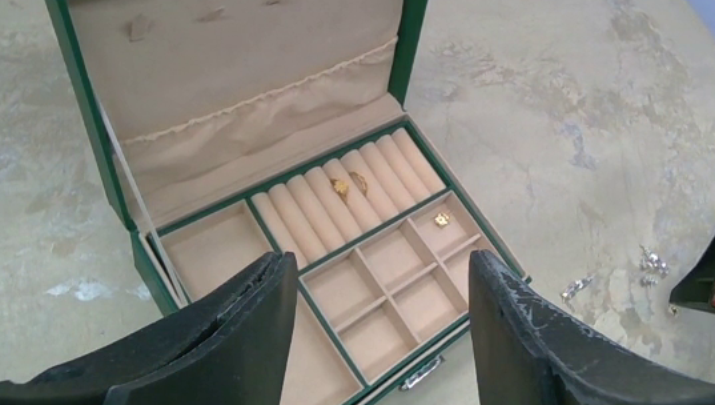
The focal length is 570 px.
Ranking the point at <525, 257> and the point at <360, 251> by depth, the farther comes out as the point at <525, 257>.
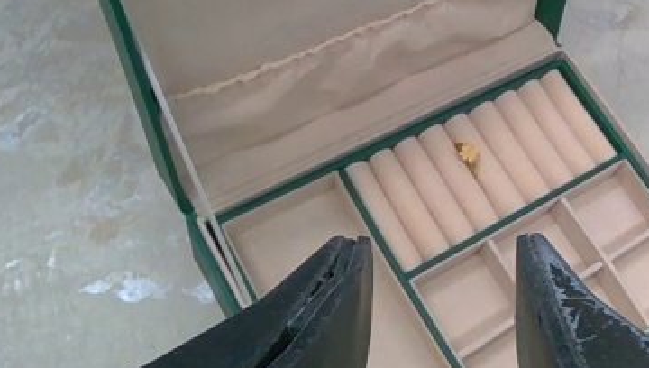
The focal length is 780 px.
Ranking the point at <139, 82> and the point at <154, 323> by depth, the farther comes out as the point at <154, 323>.
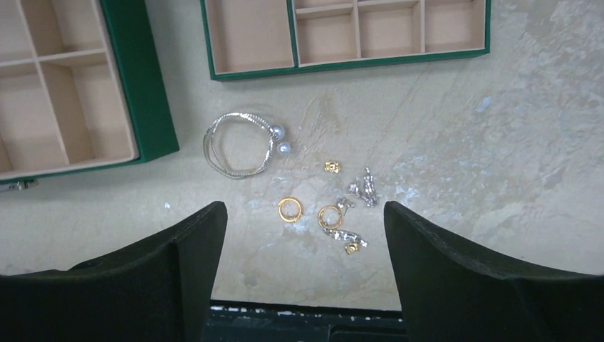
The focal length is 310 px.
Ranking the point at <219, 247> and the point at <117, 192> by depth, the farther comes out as the point at <117, 192>.
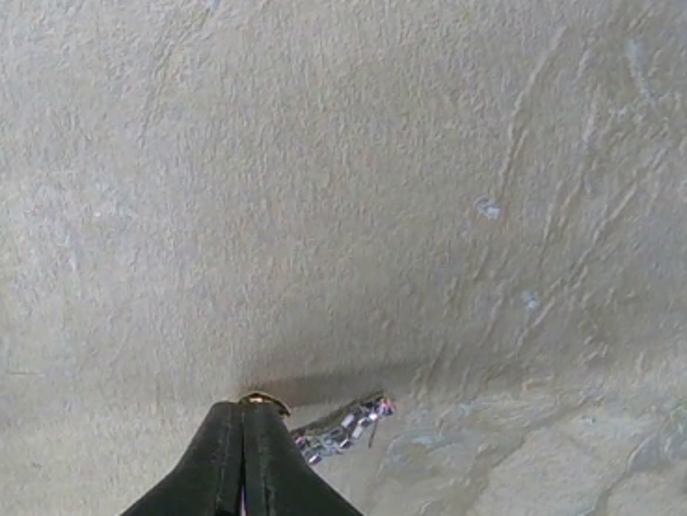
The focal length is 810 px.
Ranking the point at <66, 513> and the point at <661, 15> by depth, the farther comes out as the point at <66, 513>.
